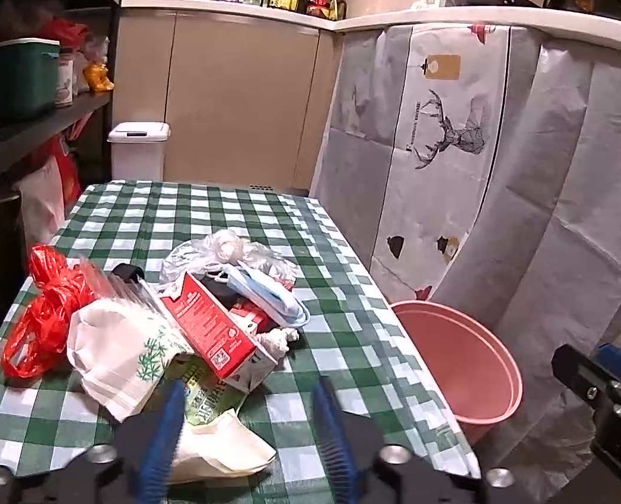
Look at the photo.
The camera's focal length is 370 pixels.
### Guess how far the spot at pixel (201,61) is from the lens. Report lengths in cm. Answer in JSON.
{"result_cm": 118.5}

### Camera distance of the pantry shelf at (12,132)? Report lengths in cm. Answer in JSON.
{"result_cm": 41.0}

### Which one's further back, the spot at pixel (399,136) or the spot at pixel (514,118)? Answer in JSON.
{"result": "spot at pixel (399,136)"}

### How far does the spot at pixel (251,169) lie from the point of view of this shot? Report lengths in cm. Answer in JSON.
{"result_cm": 147.4}

### For this photo, is the spot at pixel (496,104) or the spot at pixel (165,277) closer to the camera? Answer in JSON.
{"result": "spot at pixel (165,277)"}

### Work out how far the pantry shelf at (12,132) is from the spot at pixel (165,277). Report lengths in cm. Answer in JSON.
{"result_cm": 37.3}

